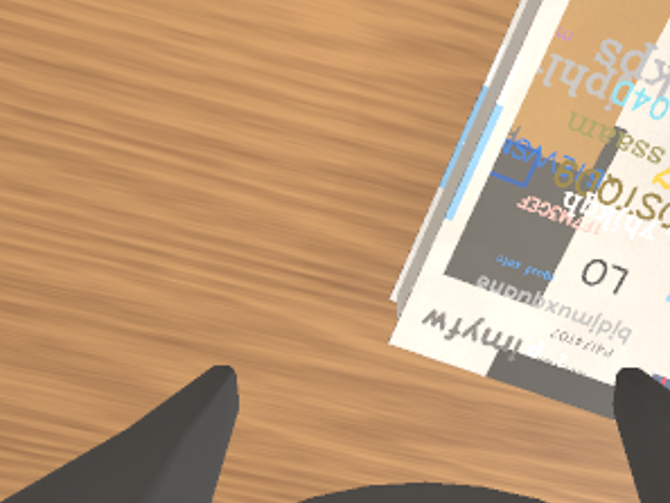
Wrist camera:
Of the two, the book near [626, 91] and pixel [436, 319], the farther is pixel [436, 319].
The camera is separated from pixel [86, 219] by 185 mm.
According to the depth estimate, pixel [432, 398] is 200 mm from the camera.
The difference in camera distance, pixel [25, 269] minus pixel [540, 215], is 44 mm.
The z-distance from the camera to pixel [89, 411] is 211 mm.
